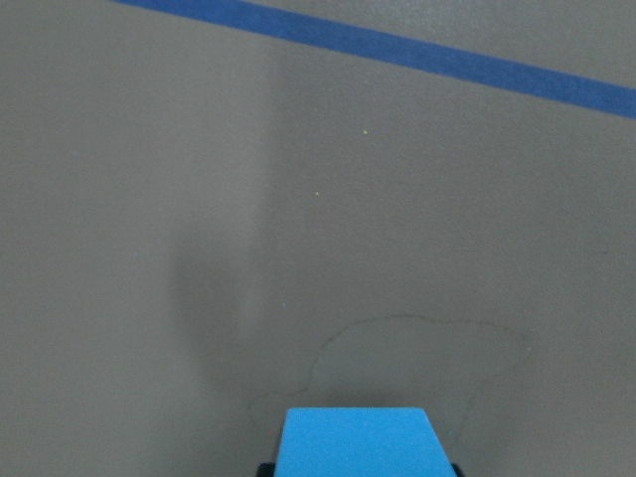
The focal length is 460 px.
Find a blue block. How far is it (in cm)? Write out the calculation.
Position in the image: (328, 441)
Endpoints: (281, 442), (438, 442)
Size in pixels = 438 − 281 = 157 px
True size ≈ 4.8 cm
Distance from the camera = focal length × true size ÷ size in pixels = 460 × 4.8 ÷ 157 = 14.1 cm
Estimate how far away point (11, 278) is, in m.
0.17
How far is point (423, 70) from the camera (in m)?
0.16
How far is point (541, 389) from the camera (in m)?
0.17
